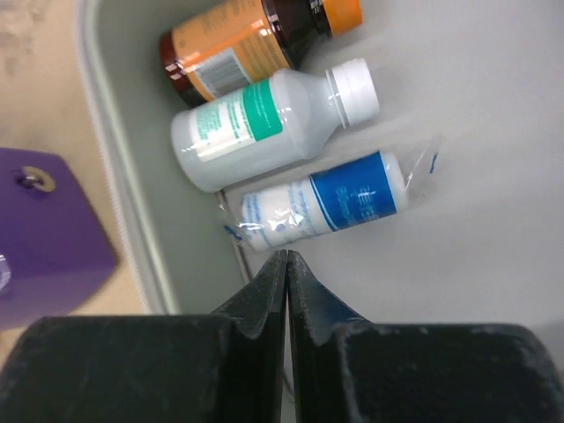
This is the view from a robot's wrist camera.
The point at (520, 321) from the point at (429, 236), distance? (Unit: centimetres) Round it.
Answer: 6 centimetres
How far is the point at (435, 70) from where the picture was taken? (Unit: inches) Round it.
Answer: 7 inches
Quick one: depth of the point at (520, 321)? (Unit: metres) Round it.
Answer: 0.18 metres
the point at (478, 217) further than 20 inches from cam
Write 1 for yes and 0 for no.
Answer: 0
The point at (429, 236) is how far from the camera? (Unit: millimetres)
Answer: 187 millimetres
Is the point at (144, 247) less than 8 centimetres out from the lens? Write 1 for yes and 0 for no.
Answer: 0
